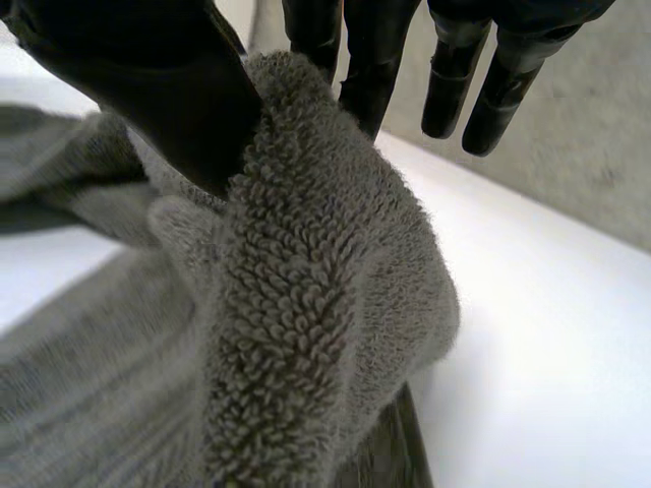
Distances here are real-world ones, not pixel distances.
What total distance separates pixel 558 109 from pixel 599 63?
2.79 inches

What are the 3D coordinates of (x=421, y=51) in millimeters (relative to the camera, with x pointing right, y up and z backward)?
(172, 328, -690)

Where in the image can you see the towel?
(296, 306)

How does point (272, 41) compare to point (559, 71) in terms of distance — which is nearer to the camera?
point (559, 71)

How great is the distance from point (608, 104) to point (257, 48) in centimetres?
71.7

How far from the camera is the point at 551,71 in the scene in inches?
22.59

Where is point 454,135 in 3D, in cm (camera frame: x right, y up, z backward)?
(22.7, 18.0, -68.6)

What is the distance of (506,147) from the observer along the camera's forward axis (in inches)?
25.02

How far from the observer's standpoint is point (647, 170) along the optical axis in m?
0.528

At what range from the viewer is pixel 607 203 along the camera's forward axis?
0.564 metres

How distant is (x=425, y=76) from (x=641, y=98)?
311mm

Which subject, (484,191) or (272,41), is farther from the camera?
(272,41)

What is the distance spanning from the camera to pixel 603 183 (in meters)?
0.563

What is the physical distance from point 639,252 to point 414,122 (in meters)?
0.397

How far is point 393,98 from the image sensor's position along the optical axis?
2.440 ft

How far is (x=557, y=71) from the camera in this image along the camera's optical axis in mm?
569

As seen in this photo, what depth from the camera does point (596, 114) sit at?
0.552 m
